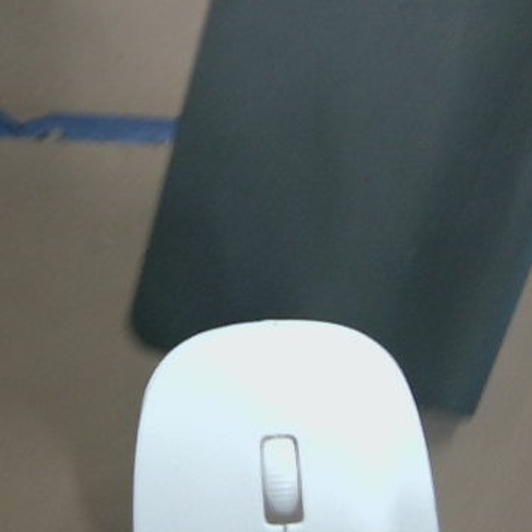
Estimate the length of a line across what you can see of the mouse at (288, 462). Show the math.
Real span ≈ 5.7 cm
Opposite edges: (135, 462), (428, 462)
Apparent span = 428 - 135 = 293 px
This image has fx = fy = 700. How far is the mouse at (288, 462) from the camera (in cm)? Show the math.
Distance from the camera = focal length · real span / apparent span = 700 · 5.7 / 293 = 13.6 cm
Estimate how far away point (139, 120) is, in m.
0.247
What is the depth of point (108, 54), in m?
0.250
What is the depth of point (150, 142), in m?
0.246
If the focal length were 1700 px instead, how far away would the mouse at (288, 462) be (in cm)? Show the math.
Distance from the camera = focal length · real span / apparent span = 1700 · 5.7 / 293 = 33.1 cm
